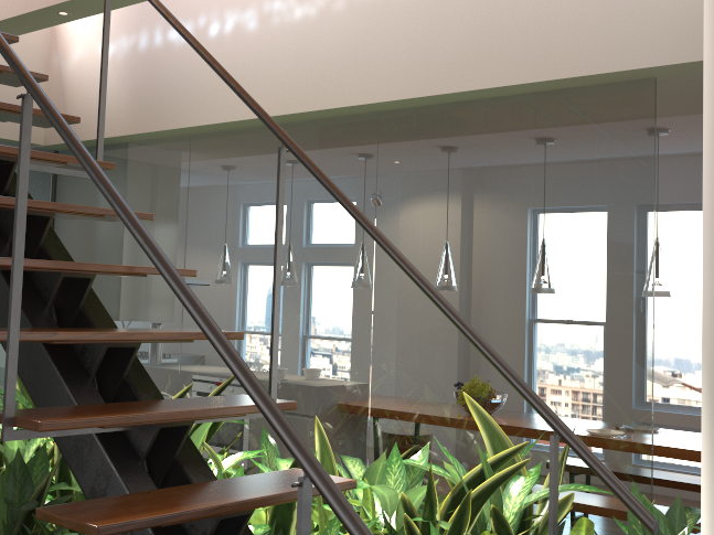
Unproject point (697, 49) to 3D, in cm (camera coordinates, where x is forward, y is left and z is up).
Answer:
(325, -111, 71)

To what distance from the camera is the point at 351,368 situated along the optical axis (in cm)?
425

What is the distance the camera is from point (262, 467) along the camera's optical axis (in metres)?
3.59

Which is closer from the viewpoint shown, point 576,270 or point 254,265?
point 576,270

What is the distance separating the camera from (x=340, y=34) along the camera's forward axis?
418cm

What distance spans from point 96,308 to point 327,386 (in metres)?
1.88

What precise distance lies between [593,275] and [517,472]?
930mm

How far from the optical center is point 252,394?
4.98ft

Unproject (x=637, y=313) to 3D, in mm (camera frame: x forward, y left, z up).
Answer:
(3494, -967, -158)

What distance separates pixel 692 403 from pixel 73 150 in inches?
280

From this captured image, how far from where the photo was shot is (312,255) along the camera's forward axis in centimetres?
441

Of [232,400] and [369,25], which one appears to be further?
[369,25]

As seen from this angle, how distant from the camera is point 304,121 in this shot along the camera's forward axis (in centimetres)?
448

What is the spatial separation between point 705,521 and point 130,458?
136cm

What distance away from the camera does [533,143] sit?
12.3 ft

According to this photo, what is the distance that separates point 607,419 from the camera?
354cm

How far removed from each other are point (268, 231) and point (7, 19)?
5.22 ft

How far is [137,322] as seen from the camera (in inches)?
202

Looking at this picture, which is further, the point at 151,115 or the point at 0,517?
the point at 151,115

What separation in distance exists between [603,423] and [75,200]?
331cm

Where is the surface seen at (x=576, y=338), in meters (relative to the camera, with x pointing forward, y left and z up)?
(3.63, -0.79, -0.25)

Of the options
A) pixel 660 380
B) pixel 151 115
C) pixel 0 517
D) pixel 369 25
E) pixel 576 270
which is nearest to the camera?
pixel 0 517

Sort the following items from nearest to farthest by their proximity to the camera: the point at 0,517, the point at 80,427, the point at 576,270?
the point at 80,427
the point at 0,517
the point at 576,270
